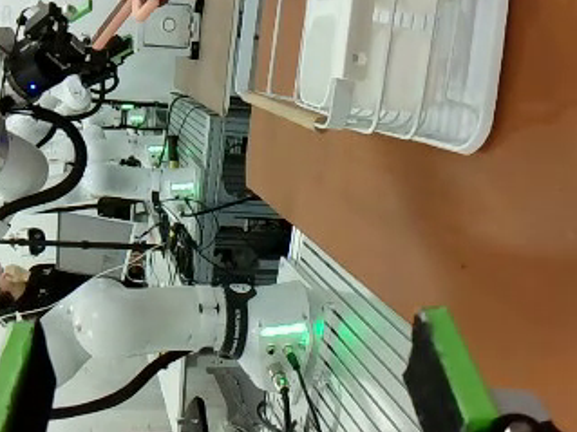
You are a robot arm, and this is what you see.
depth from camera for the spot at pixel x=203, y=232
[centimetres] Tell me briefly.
The spot at pixel x=203, y=232 appears at a camera distance of 191.5 cm.
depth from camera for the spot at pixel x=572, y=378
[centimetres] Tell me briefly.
The spot at pixel x=572, y=378 appears at a camera distance of 43.4 cm.
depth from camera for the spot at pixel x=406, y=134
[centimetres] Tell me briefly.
The spot at pixel x=406, y=134 appears at a camera distance of 52.4 cm.
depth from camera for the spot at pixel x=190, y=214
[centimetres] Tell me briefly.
The spot at pixel x=190, y=214 appears at a camera distance of 200.5 cm.
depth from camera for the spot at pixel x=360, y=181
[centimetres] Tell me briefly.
The spot at pixel x=360, y=181 appears at a camera distance of 82.9 cm.
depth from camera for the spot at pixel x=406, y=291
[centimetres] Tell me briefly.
The spot at pixel x=406, y=291 appears at a camera distance of 69.0 cm.
